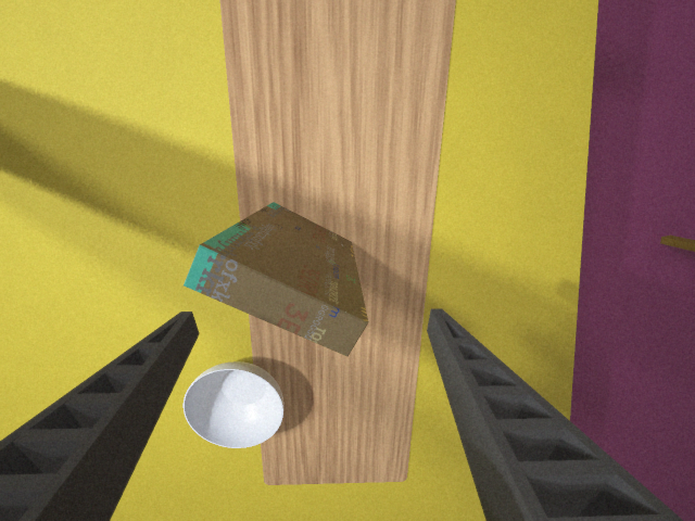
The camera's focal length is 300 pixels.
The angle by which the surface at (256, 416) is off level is 42 degrees.
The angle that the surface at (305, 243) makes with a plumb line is 0 degrees.
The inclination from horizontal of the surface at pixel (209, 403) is 44 degrees.
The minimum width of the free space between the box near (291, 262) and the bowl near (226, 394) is 15 centimeters.
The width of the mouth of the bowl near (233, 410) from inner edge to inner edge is 11 centimeters.
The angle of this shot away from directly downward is 18 degrees.
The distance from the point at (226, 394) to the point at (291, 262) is 28 centimeters.
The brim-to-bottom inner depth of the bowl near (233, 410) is 4 centimeters.
